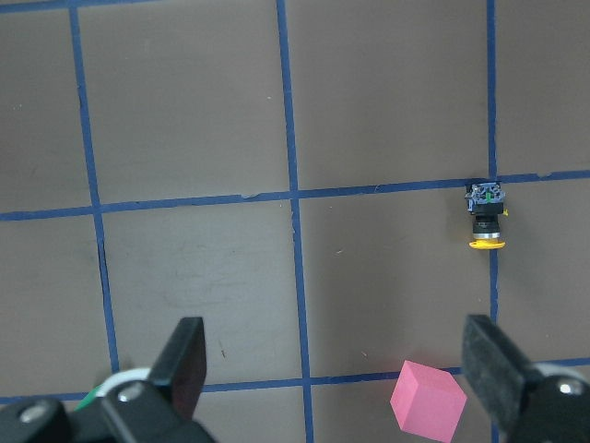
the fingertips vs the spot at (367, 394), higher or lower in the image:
higher
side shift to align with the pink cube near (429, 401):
right 12 centimetres
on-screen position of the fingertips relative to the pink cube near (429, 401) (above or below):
above
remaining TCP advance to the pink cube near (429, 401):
28 centimetres
